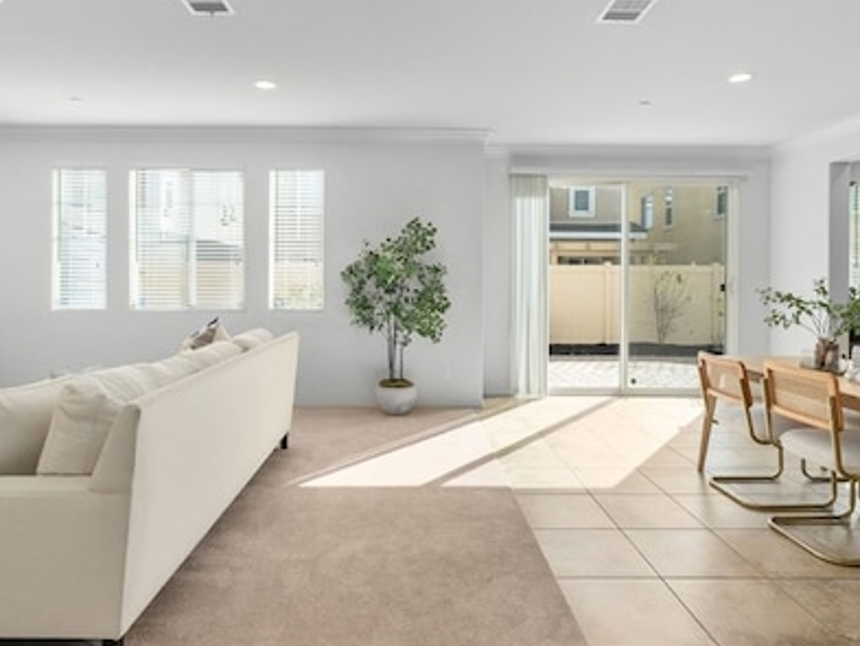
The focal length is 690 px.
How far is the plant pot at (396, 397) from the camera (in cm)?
620.3
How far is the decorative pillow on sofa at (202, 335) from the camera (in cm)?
447.7
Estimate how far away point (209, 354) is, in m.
3.601
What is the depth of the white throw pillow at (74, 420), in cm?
225.8
